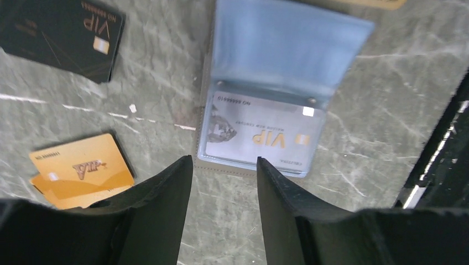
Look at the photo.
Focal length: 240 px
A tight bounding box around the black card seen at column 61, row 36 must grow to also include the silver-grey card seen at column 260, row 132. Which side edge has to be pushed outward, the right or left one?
right

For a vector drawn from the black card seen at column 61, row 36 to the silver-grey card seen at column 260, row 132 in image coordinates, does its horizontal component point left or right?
right

